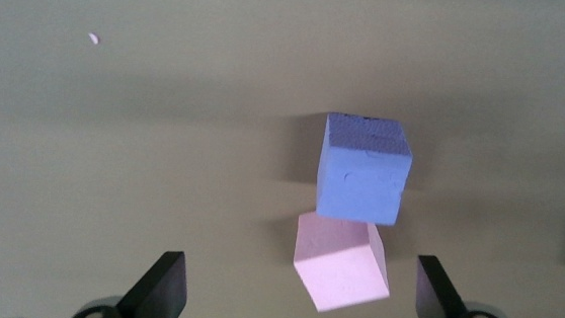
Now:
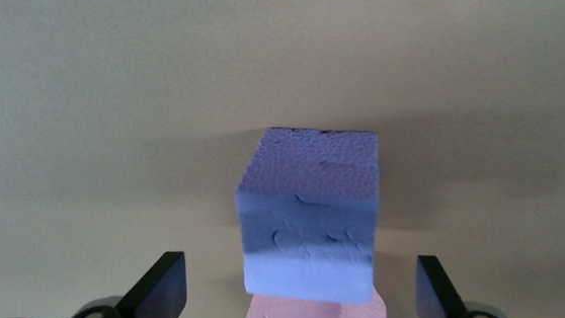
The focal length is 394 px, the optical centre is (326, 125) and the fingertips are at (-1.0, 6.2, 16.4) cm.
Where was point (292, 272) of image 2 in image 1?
[350, 201]
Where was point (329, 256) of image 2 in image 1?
[376, 191]
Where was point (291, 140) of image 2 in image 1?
[348, 121]
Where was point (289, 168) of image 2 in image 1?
[355, 136]
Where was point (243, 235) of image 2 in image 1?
[326, 175]
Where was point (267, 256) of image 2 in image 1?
[338, 189]
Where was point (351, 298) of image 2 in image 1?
[383, 219]
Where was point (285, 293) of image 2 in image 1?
[341, 215]
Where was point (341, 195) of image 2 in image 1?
[392, 153]
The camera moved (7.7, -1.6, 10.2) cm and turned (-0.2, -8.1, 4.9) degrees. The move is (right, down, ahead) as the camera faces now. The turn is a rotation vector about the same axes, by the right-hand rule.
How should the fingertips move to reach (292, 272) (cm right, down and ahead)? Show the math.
Match in image 1: (350, 201)
Lens distortion: small
With the camera's turn undone = (350, 201) rotated by (0.2, 8.1, -4.9) degrees = (413, 196)
Parallax in x = 413 - 292 = 121 px
Pixels from centre = 413 - 326 = 87 px
Depth = (focal length × move right - pixels from centre × move ahead) / parallax = (394 × 7.7 - 87 × 10.2) / 121 = (3033.8 - 887.4) / 121 = 2146.4 / 121 = 17.7 cm
Right of the camera = (x - centre x) × depth / focal length = (292 - 326) × 17.7 / 394 = -1.5 cm
Down from the camera = (y - centre y) × depth / focal length = (272 - 125) × 17.7 / 394 = 6.6 cm
Offset = (right, down, depth) - fingertips = (-1.5, 6.6, 17.7) - (-1.0, 6.2, 16.4) = (-0.5, 0.4, 1.3) cm
Between the fingers? maybe
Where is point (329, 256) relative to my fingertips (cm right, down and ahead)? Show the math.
Match in image 1: (376, 191)
Lens distortion: small
With the camera's turn undone = (376, 191) rotated by (0.2, 8.1, -4.9) degrees = (440, 184)
Parallax in x = 440 - 329 = 111 px
Pixels from centre = 440 - 326 = 114 px
Depth = (focal length × move right - pixels from centre × move ahead) / parallax = (394 × 7.7 - 114 × 10.2) / 111 = (3033.8 - 1162.8) / 111 = 1871 / 111 = 16.9 cm
Right of the camera = (x - centre x) × depth / focal length = (329 - 326) × 16.9 / 394 = 0.1 cm
Down from the camera = (y - centre y) × depth / focal length = (256 - 125) × 16.9 / 394 = 5.6 cm
Offset = (right, down, depth) - fingertips = (0.1, 5.6, 16.9) - (-1.0, 6.2, 16.4) = (1.1, -0.6, 0.5) cm
Between the fingers? yes
